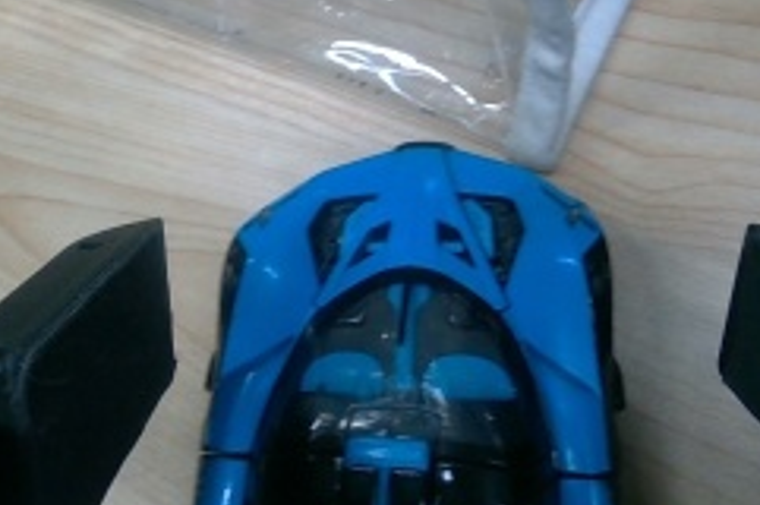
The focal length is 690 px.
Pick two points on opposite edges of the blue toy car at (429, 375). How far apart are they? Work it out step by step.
Physical span ≈ 6.5 cm
Endpoints: (209, 375), (616, 375)
Span in the image = 616 - 209 = 407 px
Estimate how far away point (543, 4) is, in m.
0.117
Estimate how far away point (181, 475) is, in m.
0.131
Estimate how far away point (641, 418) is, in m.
0.122
